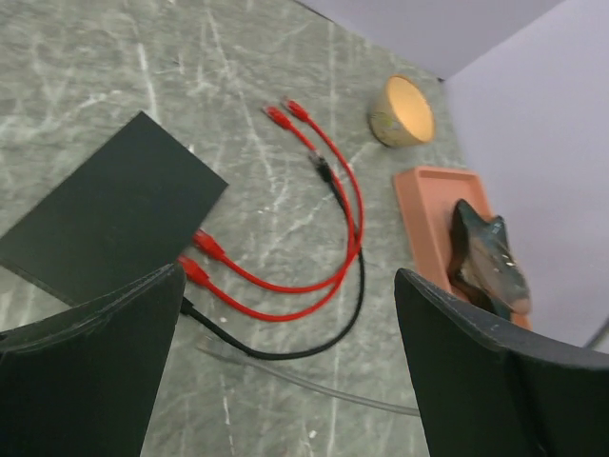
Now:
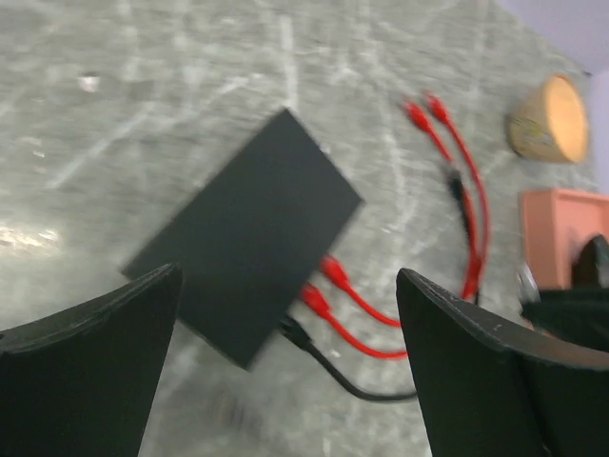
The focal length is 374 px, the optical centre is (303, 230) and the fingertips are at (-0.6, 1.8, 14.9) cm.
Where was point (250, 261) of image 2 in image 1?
[120, 238]
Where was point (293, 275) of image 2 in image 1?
[166, 251]
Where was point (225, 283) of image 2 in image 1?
[96, 257]
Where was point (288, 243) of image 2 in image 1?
[156, 221]
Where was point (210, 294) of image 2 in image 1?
[81, 267]
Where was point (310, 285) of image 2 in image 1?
[186, 258]
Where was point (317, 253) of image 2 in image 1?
[189, 232]
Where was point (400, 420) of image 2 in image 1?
[297, 375]
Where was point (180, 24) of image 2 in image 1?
[35, 53]
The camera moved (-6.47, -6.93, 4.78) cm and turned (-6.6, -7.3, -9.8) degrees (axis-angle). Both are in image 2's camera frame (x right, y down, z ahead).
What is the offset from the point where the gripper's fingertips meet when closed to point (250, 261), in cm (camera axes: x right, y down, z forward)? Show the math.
Same point in image 1: (120, 238)
Lens distortion: small
With the camera's turn undone = (120, 238) rotated by (6.6, 7.3, 9.8) degrees = (179, 170)
Disparity in y = 170 - 261 = -91 px
Pixels from centre = 170 - 230 = -60 px
Depth = (focal length * move down - pixels from centre * move ahead) / disparity = (374 * (-6.93) - (-60) * 4.78) / (-91) = (-2591.82 - (-286.8)) / (-91) = -2305.02 / (-91) = 25.3 cm
Right of the camera = (x - centre x) * depth / focal length = (250 - 303) * 25.3 / 374 = -3.6 cm
Down from the camera = (y - centre y) * depth / focal length = (261 - 230) * 25.3 / 374 = 2.1 cm
From the fingertips = (right, down, depth) - fingertips = (-3.6, 2.1, 25.3) - (-0.6, 1.8, 14.9) = (-3.0, 0.3, 10.4) cm
Between the fingers? no
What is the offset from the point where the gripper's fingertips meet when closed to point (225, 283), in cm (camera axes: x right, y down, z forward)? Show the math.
Same point in image 1: (96, 257)
Lens distortion: small
With the camera's turn undone = (96, 257) rotated by (6.6, 7.3, 9.8) degrees = (156, 184)
Disparity in y = 184 - 283 = -99 px
Pixels from centre = 184 - 230 = -46 px
Depth = (focal length * move down - pixels from centre * move ahead) / disparity = (374 * (-6.93) - (-46) * 4.78) / (-99) = (-2591.82 - (-219.88)) / (-99) = -2371.94 / (-99) = 24.0 cm
Right of the camera = (x - centre x) * depth / focal length = (225 - 303) * 24.0 / 374 = -5.0 cm
Down from the camera = (y - centre y) * depth / focal length = (283 - 230) * 24.0 / 374 = 3.4 cm
From the fingertips = (right, down, depth) - fingertips = (-5.0, 3.4, 24.0) - (-0.6, 1.8, 14.9) = (-4.4, 1.6, 9.1) cm
Between the fingers? no
